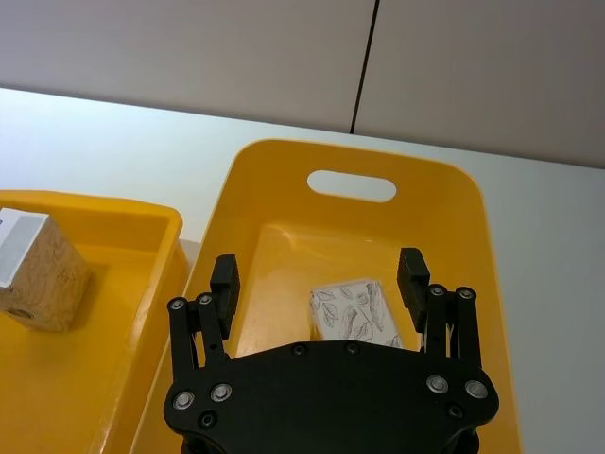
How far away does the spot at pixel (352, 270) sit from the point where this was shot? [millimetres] 377mm
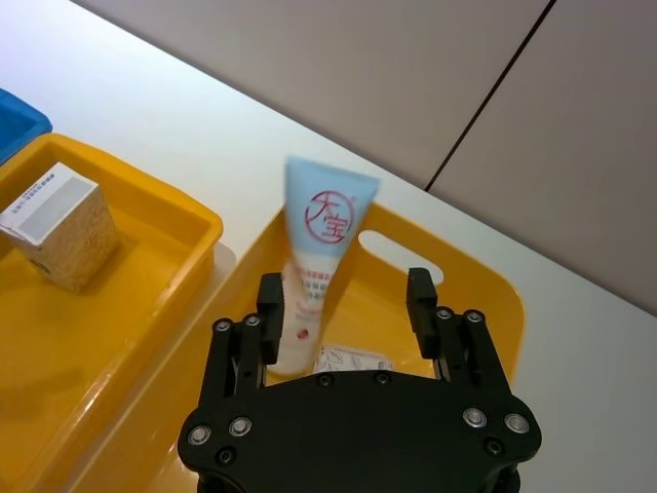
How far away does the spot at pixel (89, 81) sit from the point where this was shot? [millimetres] 458mm
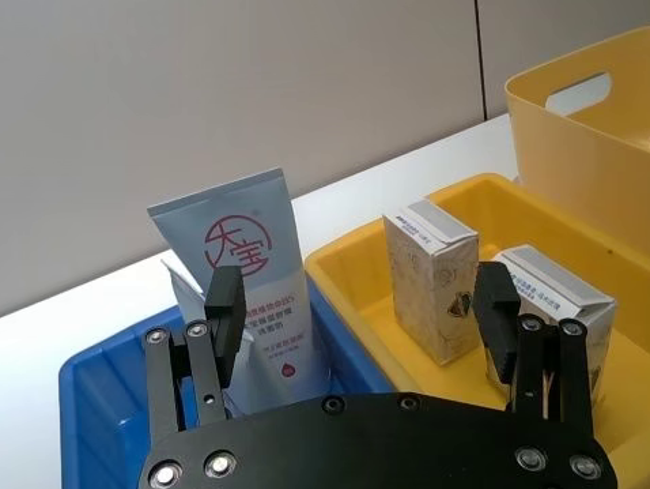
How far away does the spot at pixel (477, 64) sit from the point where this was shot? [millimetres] 619mm
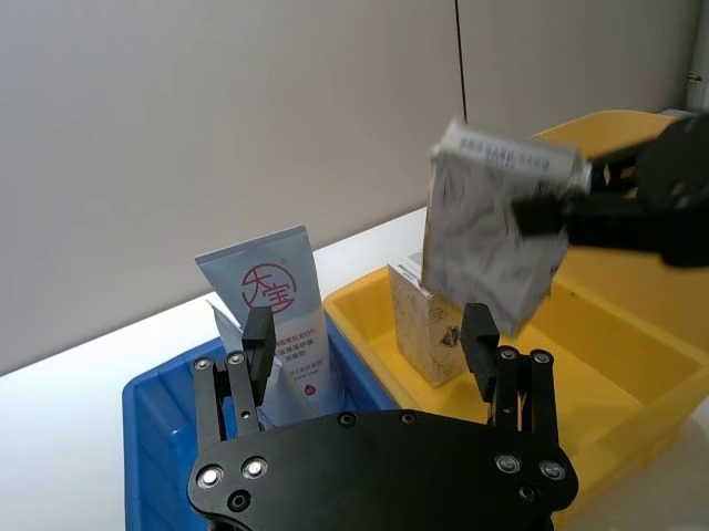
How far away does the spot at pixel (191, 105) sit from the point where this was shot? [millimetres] 457mm
